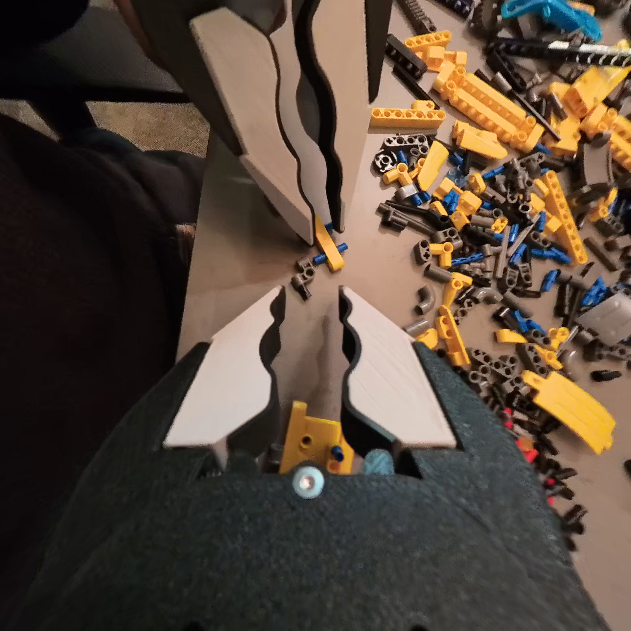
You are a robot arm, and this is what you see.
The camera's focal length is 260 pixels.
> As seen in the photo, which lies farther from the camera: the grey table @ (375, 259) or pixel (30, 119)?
pixel (30, 119)
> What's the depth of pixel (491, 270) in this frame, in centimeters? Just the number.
18.0
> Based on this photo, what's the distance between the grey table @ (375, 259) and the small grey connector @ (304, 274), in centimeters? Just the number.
5.1
